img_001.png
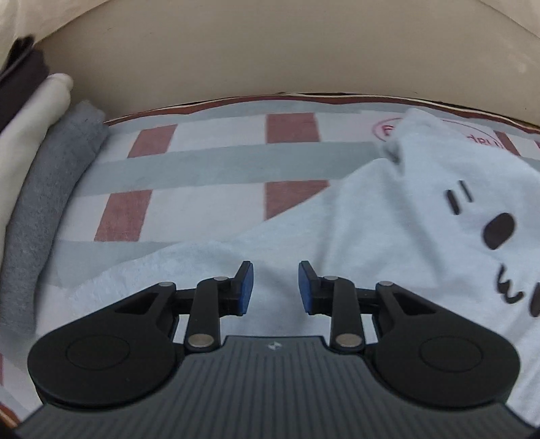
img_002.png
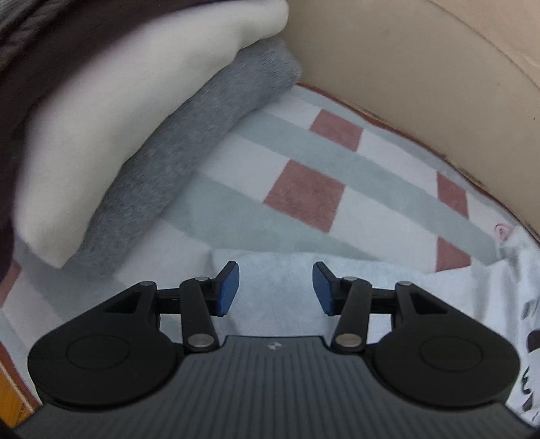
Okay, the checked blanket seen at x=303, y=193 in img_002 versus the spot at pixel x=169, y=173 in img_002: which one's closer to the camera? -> the spot at pixel x=169, y=173 in img_002
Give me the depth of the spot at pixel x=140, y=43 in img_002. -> 9.4 centimetres
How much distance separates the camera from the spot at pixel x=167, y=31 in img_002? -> 10.5 centimetres
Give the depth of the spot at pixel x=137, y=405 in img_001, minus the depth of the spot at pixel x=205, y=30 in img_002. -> -8.8 centimetres
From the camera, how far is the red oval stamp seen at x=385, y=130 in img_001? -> 31.0 centimetres
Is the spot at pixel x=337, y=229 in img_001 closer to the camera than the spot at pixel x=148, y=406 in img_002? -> no
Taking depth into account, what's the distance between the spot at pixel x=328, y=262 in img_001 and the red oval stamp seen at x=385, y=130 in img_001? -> 21.9 centimetres
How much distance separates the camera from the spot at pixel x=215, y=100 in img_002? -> 18.9 centimetres
